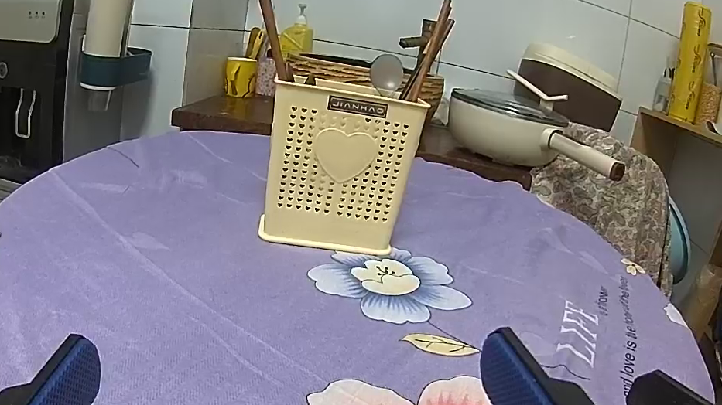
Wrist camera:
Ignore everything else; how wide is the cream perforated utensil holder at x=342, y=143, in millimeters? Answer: The cream perforated utensil holder at x=342, y=143: about 130 mm.
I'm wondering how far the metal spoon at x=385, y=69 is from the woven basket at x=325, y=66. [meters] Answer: My estimate is 0.531 m.
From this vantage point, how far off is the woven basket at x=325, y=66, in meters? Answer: Roughly 0.970 m.
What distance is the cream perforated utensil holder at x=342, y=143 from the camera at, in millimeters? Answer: It's roughly 423 mm from the lens.
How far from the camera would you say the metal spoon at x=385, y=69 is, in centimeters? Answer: The camera is 46.1 cm from the metal spoon at x=385, y=69.
